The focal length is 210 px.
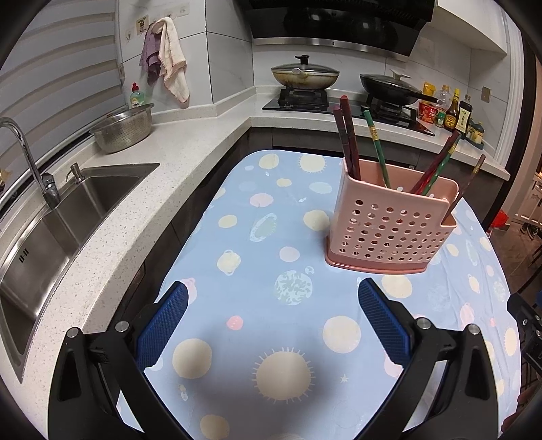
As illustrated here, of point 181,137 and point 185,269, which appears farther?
point 181,137

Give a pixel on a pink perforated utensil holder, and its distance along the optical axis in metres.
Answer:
[389, 223], 0.222 metres

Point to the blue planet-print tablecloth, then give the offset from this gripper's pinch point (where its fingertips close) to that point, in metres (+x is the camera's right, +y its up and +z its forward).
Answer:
(271, 257), offset (0.000, -0.021, 0.176)

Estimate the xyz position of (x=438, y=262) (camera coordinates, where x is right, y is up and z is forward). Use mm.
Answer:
(305, -78, 283)

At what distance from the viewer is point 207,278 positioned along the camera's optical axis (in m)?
0.279

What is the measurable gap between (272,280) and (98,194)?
61.9 cm

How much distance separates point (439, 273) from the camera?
10.48 inches

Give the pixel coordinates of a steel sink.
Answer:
[61,216]

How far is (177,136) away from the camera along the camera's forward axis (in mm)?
578

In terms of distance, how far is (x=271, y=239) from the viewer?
33.2 cm

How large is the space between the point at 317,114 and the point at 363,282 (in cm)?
75.7

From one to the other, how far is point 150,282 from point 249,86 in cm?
114.2

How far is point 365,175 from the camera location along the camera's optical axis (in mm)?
253

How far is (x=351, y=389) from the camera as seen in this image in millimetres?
165

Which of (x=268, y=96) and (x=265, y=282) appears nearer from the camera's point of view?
(x=265, y=282)

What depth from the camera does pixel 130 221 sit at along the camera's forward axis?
0.942 feet

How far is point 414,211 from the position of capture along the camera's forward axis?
0.657 ft

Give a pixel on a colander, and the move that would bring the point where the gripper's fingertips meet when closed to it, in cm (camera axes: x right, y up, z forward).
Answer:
(124, 127), offset (-48.7, 34.2, 38.2)

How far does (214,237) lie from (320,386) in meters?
0.271

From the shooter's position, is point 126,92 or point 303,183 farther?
point 126,92

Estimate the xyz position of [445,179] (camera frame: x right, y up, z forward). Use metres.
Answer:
(0.255, 0.059, 0.222)
